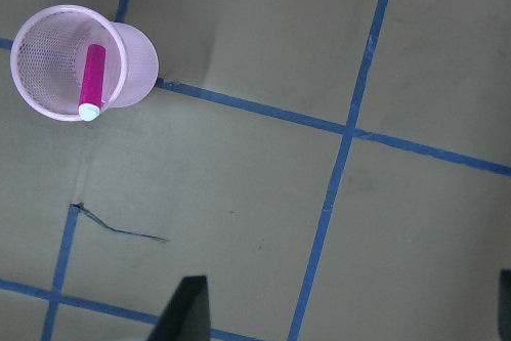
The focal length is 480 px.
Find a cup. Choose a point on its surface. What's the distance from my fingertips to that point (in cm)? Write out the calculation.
Where the fingertips would meet: at (350, 283), depth ≈ 16.0 cm
Cup: at (68, 60), depth ≈ 44.9 cm
Forward = object depth - fingertip depth = 44.9 - 16.0 = 28.9 cm
Right of the fingertips ≈ -24.5 cm
Down from the fingertips ≈ -10.6 cm
Straight-line distance = sqrt(forward^2 + right^2 + down^2) = sqrt(28.9^2 + (-24.5)^2 + (-10.6)^2) = 39.3 cm
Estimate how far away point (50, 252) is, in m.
0.482
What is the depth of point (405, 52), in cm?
47.9
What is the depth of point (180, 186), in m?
0.482
